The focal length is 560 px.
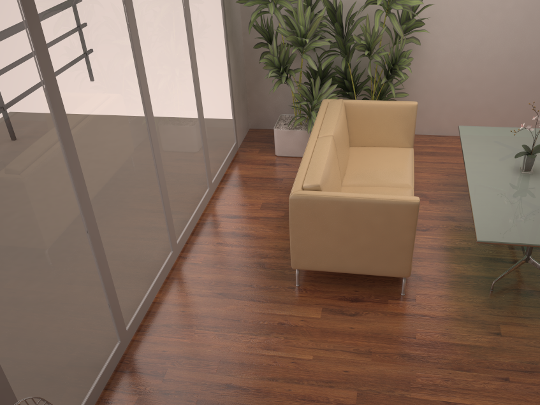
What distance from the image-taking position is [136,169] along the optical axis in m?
3.79

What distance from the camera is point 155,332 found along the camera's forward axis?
386 cm

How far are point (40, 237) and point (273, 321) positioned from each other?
1738 millimetres

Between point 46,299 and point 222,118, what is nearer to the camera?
point 46,299

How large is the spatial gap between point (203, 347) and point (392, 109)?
2763 millimetres

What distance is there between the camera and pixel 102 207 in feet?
11.0

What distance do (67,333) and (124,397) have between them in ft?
2.08

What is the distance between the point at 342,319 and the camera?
12.7ft

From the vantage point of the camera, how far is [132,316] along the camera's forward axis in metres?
3.81

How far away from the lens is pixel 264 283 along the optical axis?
427 centimetres

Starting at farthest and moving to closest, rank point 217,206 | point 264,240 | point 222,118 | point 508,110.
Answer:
point 508,110 > point 222,118 > point 217,206 > point 264,240

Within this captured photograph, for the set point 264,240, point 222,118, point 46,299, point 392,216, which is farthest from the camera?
point 222,118

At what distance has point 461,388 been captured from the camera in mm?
3288

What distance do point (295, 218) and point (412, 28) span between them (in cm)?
265

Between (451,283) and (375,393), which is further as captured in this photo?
(451,283)

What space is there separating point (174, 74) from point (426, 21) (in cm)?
283

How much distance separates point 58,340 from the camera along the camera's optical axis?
2928mm

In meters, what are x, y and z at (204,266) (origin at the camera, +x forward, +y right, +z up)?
(4.49, -0.53, -0.51)

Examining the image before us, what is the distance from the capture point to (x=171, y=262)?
4.46 meters

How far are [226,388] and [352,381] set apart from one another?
79 cm

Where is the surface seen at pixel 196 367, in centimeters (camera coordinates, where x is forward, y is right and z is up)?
(356, -47, -106)

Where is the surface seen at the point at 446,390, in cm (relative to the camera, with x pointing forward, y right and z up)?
(328, 106, -113)

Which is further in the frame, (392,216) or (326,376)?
(392,216)
